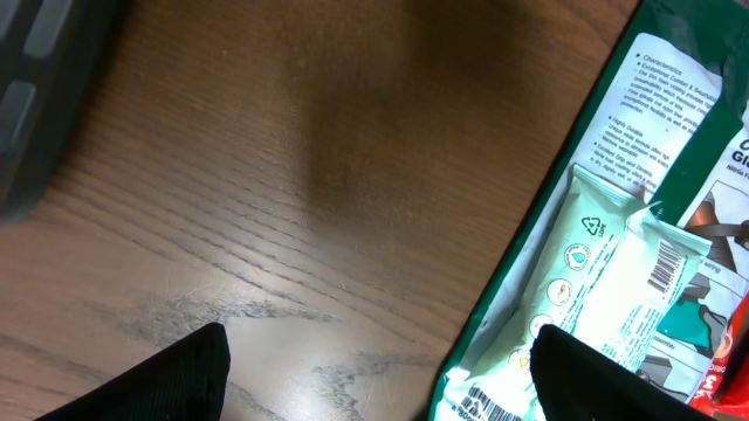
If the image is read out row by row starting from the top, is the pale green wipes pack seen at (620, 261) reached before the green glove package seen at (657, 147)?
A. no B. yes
A
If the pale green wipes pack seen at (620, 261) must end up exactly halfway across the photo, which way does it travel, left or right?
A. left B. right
A
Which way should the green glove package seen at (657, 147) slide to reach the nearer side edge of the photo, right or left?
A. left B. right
B
